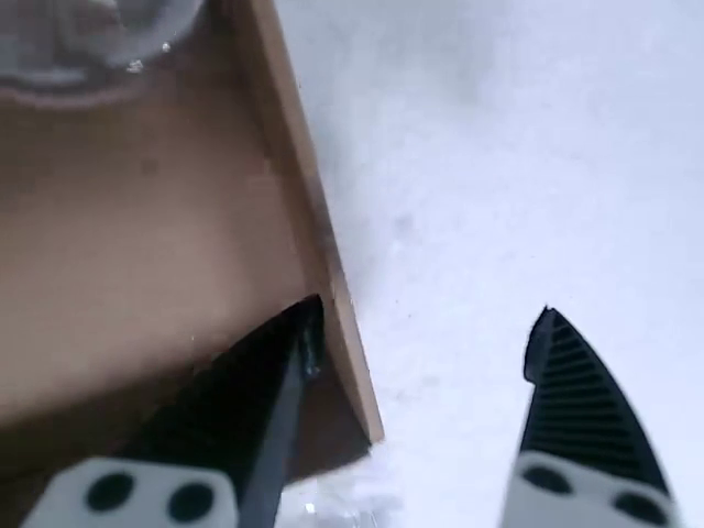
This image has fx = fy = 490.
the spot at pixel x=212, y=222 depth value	17.2 cm.
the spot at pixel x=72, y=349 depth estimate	17.0 cm.
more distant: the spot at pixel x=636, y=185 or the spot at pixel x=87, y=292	The spot at pixel x=636, y=185.
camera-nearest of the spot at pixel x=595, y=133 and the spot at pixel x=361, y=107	The spot at pixel x=361, y=107.
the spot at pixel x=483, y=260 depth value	20.6 cm.
